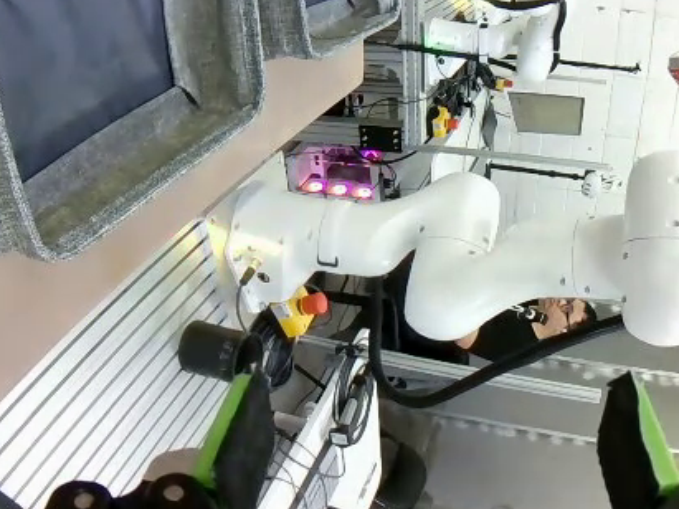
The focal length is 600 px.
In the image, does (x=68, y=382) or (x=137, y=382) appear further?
(x=137, y=382)

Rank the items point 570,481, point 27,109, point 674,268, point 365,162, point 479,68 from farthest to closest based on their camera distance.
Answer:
point 570,481
point 365,162
point 479,68
point 674,268
point 27,109

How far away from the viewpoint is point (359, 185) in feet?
8.65

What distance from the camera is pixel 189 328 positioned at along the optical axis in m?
0.86

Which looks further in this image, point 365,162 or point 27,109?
point 365,162

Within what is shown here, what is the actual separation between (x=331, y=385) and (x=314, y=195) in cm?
40.6

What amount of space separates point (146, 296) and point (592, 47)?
301.0 centimetres

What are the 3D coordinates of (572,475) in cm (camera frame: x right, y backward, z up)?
(130.6, -309.4, -127.9)

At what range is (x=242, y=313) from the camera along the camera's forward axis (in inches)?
38.93

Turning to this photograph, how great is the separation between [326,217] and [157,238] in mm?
368

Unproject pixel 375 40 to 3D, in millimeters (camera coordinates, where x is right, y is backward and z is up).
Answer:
(106, -1813, 676)

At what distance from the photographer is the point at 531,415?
133.91 inches

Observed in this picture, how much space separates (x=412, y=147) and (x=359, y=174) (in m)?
0.73

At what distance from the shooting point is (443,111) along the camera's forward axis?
6.542 feet

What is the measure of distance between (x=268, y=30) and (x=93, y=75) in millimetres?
228

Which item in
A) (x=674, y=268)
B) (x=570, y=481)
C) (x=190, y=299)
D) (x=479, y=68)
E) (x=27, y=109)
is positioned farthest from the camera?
(x=570, y=481)

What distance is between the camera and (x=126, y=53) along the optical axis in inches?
18.05

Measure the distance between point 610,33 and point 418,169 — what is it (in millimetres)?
1687

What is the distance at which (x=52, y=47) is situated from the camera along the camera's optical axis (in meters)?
0.38

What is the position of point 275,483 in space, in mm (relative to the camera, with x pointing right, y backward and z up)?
(-119, -993, -398)

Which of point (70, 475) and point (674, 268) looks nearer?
point (674, 268)

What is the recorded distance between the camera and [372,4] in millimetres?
806

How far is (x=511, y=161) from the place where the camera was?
307.2cm
